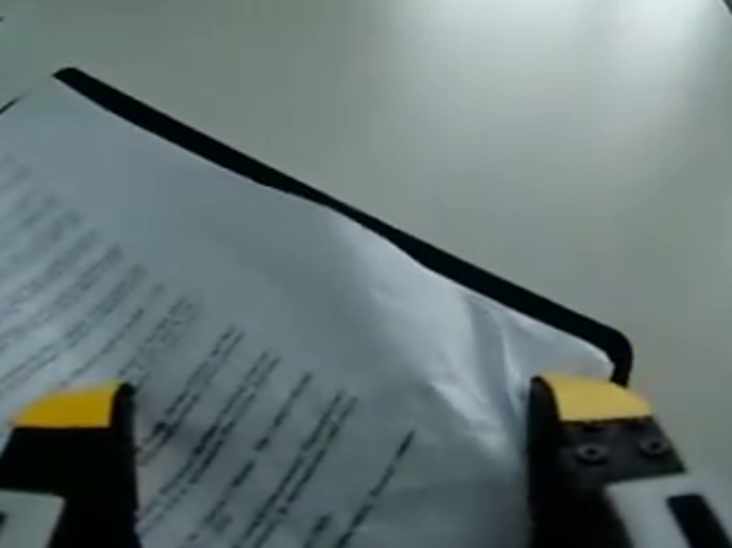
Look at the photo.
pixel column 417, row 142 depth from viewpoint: 205 millimetres
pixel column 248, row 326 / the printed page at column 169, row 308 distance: 26 millimetres
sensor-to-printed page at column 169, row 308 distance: 140 millimetres
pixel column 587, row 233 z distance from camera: 180 millimetres
